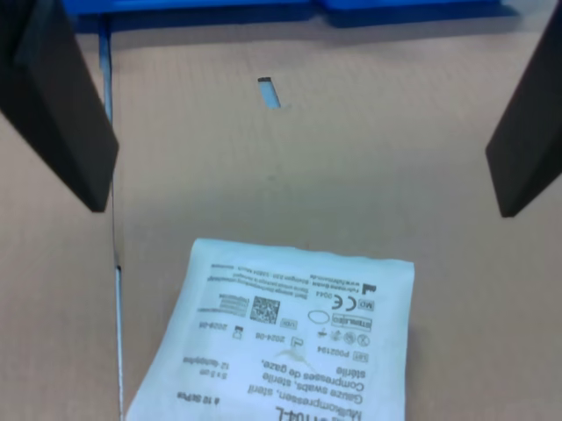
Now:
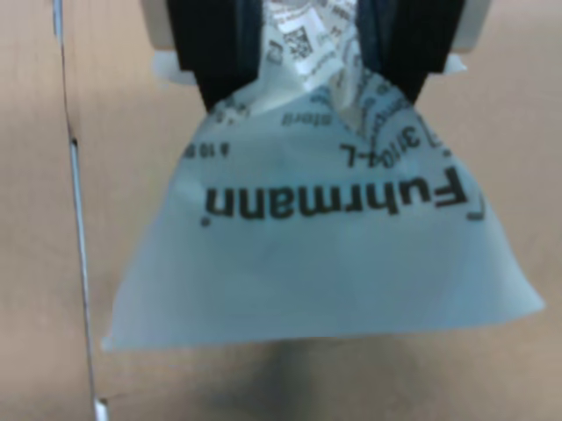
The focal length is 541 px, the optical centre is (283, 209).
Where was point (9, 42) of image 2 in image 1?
hidden
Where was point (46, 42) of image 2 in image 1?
hidden
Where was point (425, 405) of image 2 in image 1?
out of view
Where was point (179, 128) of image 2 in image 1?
hidden
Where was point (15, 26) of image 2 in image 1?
hidden
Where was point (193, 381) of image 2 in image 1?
out of view
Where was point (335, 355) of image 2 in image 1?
out of view
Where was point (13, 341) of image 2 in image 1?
out of view
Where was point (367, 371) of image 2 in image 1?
out of view
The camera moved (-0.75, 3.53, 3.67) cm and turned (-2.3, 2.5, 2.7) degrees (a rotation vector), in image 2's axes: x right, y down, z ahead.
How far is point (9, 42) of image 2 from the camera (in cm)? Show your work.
Match in image 1: hidden, so can't triangulate
Depth by eye ~ 20.0 cm
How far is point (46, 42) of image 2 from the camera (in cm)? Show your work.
Match in image 1: hidden, so can't triangulate
Depth by eye ~ 20.2 cm
